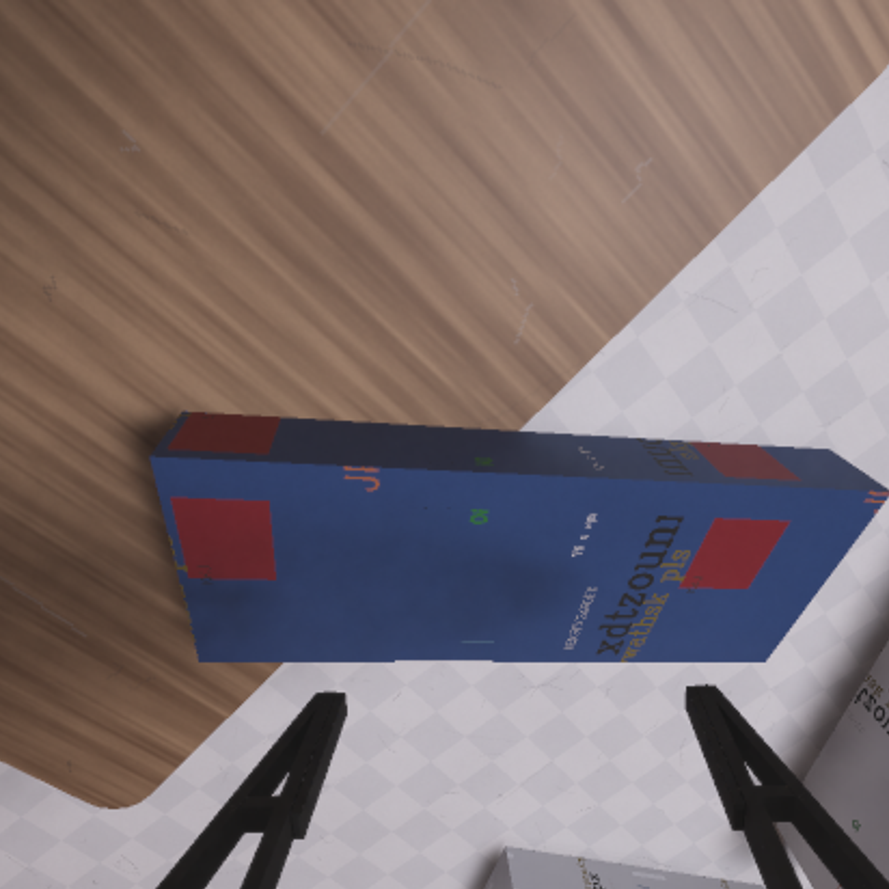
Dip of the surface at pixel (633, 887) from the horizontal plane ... 90°
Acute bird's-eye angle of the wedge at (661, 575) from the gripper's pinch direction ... 8°
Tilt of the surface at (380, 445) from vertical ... 0°
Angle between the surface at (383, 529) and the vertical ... 68°
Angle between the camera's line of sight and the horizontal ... 69°
